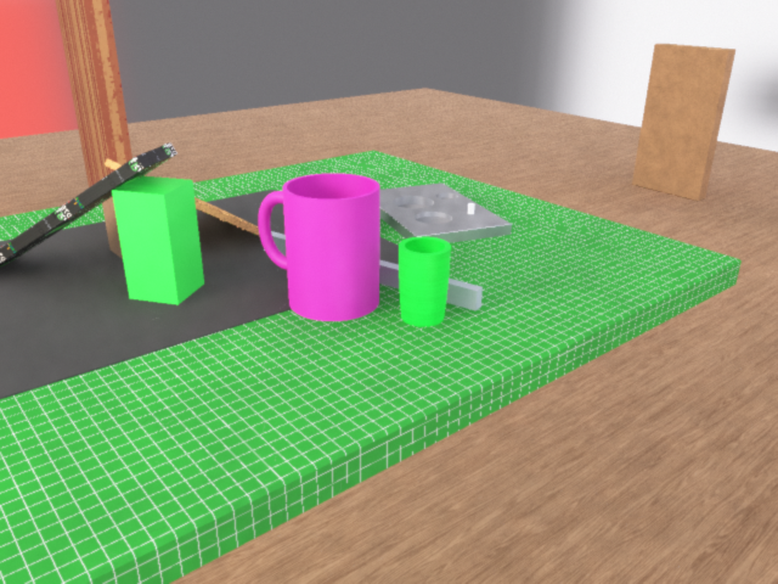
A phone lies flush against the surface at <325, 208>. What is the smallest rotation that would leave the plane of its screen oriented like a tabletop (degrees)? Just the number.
90
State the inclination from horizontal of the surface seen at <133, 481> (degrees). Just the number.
0
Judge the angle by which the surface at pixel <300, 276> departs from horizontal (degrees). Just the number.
90
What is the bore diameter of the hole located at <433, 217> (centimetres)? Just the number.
4.0
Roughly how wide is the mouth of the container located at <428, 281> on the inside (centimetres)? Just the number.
3.0
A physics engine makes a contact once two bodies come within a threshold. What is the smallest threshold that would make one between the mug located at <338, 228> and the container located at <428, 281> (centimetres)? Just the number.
1.9
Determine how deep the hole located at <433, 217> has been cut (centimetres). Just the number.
0.5
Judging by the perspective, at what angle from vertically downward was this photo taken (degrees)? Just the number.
65
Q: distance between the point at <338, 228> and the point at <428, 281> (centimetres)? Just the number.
7.7
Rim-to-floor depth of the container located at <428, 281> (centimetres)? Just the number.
5.7
